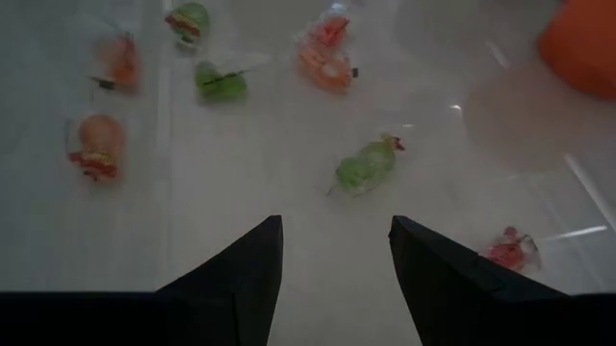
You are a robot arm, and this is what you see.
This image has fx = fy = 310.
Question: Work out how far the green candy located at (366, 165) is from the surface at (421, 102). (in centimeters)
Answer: ~9.6 cm

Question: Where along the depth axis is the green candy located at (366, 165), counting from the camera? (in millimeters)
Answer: I'd estimate 213 mm.

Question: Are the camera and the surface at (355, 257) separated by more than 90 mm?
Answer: Yes.

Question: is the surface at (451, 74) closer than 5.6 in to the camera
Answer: No.

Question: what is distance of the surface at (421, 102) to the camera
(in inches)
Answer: 10.5 in from the camera.

